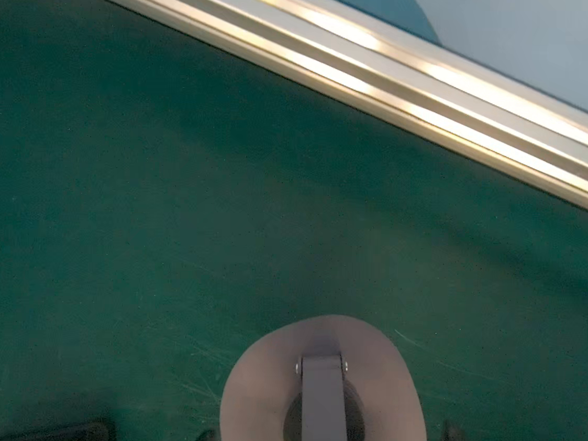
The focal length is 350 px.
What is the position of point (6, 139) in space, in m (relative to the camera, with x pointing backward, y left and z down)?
(-0.251, 0.187, -0.049)

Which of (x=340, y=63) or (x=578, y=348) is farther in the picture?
(x=578, y=348)

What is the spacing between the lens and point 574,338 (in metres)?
0.23

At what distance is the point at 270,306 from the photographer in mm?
227

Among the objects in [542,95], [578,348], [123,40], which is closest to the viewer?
[542,95]

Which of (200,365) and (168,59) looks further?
(168,59)

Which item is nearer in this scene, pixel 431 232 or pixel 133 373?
pixel 133 373

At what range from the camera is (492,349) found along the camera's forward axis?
0.23m

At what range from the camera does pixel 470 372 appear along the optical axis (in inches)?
8.70

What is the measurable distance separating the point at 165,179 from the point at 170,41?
0.11 m

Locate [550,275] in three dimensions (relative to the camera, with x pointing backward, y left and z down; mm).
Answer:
(-246, -193, 39)

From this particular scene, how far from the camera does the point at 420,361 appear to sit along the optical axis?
8.73 inches

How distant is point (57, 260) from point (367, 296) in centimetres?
19.6

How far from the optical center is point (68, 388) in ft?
0.68

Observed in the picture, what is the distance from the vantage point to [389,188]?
0.849 feet

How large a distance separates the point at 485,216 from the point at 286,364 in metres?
0.20

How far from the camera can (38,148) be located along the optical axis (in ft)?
0.82

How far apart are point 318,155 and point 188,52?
12.3 centimetres

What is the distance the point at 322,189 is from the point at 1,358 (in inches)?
8.33

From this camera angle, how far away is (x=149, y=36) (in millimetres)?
283

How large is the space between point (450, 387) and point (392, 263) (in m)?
0.08

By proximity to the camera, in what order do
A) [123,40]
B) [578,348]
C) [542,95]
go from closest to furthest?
[542,95] → [578,348] → [123,40]

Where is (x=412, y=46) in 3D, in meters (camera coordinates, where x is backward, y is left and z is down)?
(-0.194, -0.066, -0.088)
